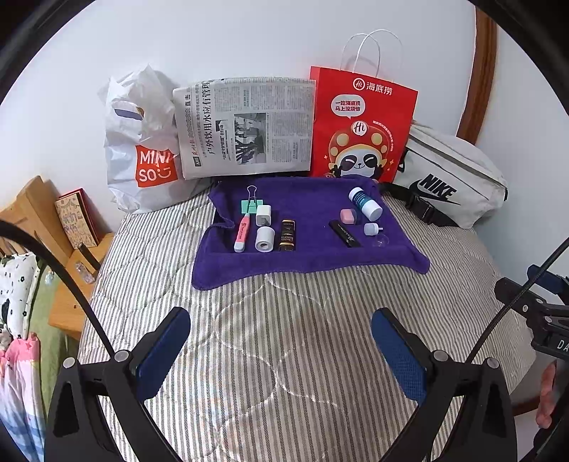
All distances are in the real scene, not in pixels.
1. I'd like to know the distance between pixel [308, 281] and pixel [458, 266].
Roughly 33.5 centimetres.
2. Please report the distance between the lens and pixel [308, 281].
Roughly 32.1 centimetres.
3. Estimate the distance between the camera and pixel [131, 318].
Roughly 26.4 centimetres.
4. Please report the distance between the lens and pixel [112, 321].
Roughly 25.5 centimetres.
5. How far from the camera would you say pixel [458, 266] is?
Roughly 34.4 centimetres.
6. Distance, pixel [131, 318] to pixel [176, 236]?
Roughly 17.5 centimetres.
